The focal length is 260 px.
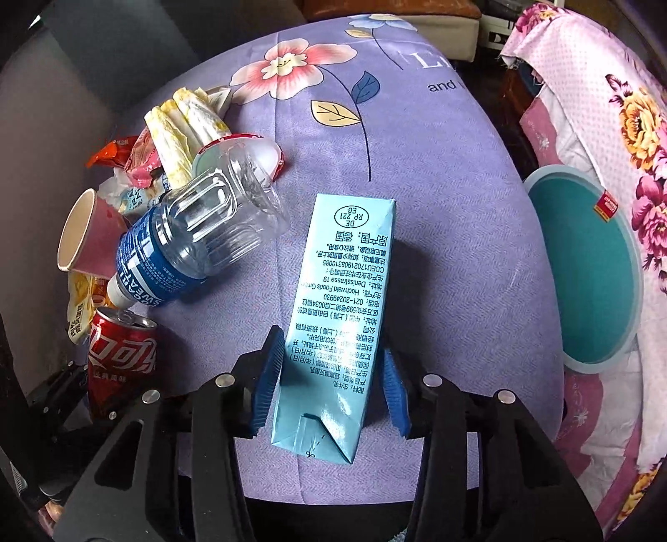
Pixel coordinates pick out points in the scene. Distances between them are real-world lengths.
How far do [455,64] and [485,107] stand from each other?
238 millimetres

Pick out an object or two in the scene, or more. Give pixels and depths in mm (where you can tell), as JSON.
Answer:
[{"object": "floral cloth", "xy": [604, 104]}, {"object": "light blue milk carton", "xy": [345, 284], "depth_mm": 106}, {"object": "can", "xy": [121, 355], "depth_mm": 126}, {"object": "teal round bin", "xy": [584, 271]}, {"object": "purple tablecloth", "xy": [438, 187], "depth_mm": 159}]

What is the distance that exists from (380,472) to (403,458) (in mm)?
17

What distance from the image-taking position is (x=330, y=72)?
21.9 cm

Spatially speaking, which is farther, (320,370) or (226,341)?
(226,341)

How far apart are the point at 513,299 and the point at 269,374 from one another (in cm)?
14.4

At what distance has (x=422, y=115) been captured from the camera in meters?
0.179

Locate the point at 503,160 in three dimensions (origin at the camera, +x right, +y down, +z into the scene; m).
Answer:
(0.135, -0.084, 0.153)

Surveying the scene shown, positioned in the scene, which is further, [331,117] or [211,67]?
[211,67]

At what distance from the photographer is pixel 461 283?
0.139 metres

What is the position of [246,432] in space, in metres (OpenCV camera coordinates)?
(-0.025, 0.050, 0.063)

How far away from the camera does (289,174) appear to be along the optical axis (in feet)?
0.615

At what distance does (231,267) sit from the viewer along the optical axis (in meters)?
0.176

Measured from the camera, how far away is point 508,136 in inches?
26.61

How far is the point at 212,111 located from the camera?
19.8cm

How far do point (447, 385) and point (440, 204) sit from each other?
12.1 cm

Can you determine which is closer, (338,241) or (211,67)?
(338,241)

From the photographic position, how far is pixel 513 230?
13.9cm
